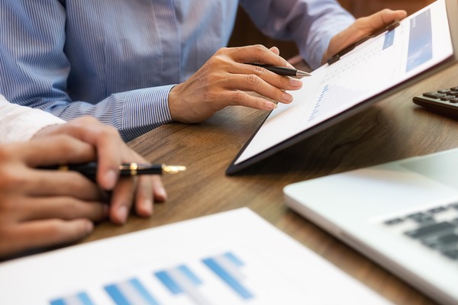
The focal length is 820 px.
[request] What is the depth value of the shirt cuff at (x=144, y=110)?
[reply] 0.978 m.
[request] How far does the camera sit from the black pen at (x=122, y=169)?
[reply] 0.732 m.
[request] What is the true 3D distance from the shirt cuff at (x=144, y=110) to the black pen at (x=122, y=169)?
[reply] 0.255 m.
